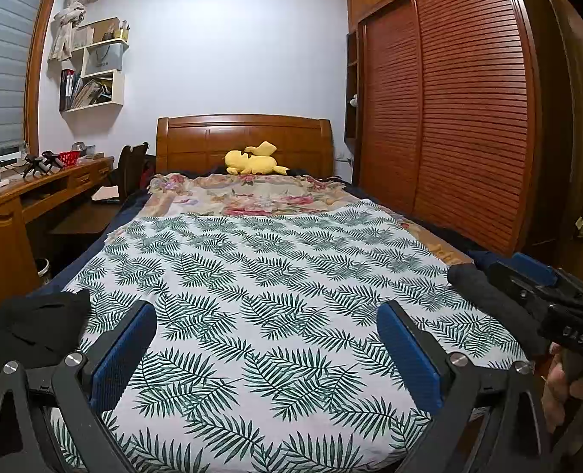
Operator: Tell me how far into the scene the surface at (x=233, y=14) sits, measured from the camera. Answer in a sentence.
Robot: The range from the camera to the surface at (x=233, y=14) is 1.60 metres.
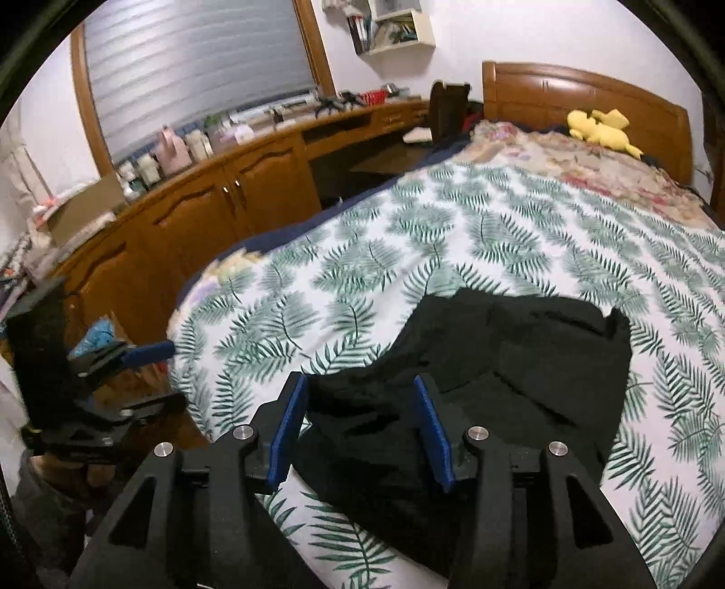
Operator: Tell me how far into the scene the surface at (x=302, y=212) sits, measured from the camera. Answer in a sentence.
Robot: The range from the camera to the surface at (x=302, y=212) is 1.30 metres.
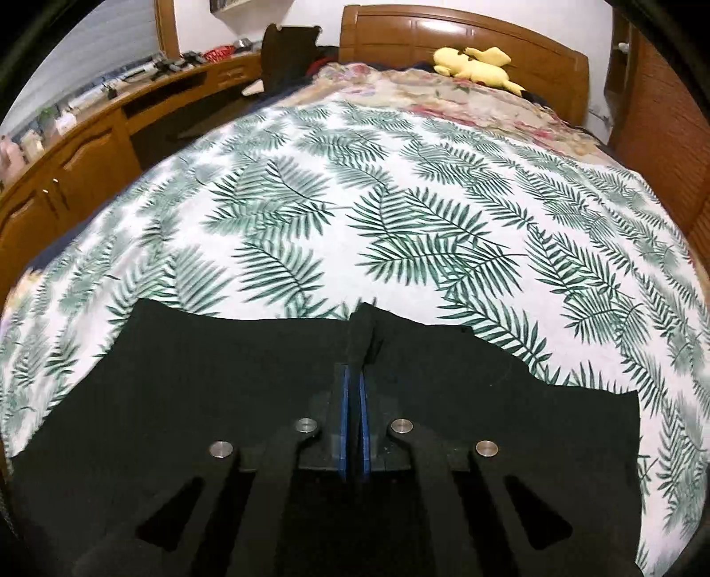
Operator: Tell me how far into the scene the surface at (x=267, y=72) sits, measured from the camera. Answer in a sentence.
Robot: The range from the camera to the surface at (x=267, y=72) is 0.84 metres.
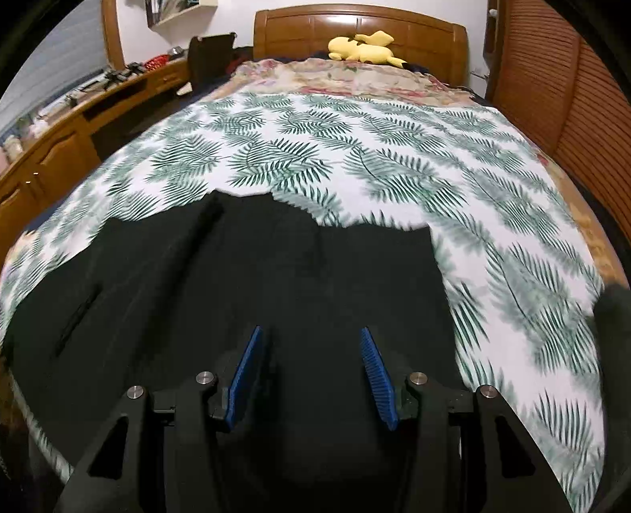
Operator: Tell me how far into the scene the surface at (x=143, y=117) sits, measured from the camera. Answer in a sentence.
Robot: The range from the camera to the surface at (x=143, y=117) is 1.11 metres.
